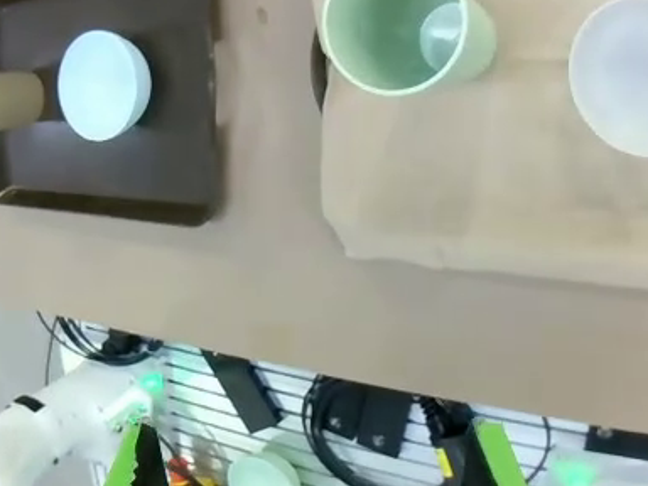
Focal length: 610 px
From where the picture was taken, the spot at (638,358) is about 47 centimetres away.
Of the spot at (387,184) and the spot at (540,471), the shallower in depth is the spot at (387,184).
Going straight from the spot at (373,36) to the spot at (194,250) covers 34 centimetres.
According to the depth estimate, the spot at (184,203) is 64 centimetres from the camera.
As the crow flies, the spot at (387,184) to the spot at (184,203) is 24 centimetres.
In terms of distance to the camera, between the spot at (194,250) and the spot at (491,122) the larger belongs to the spot at (194,250).
